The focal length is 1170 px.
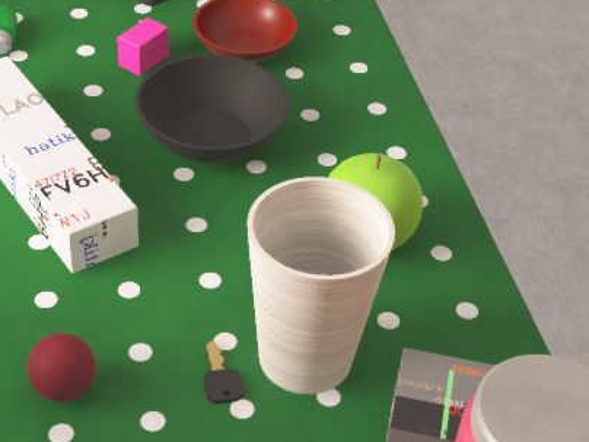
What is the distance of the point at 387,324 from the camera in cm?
74.6

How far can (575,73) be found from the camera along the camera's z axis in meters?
2.49

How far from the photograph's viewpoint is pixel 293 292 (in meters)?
0.63

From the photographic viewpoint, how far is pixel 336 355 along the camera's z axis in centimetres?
67.5

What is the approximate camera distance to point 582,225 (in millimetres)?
2151

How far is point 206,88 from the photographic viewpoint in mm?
887

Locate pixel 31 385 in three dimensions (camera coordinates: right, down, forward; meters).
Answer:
(-0.156, 0.098, 0.690)

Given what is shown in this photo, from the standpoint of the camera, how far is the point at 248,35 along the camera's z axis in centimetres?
95.9

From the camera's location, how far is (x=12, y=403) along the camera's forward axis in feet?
2.23

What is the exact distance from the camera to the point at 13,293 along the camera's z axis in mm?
742
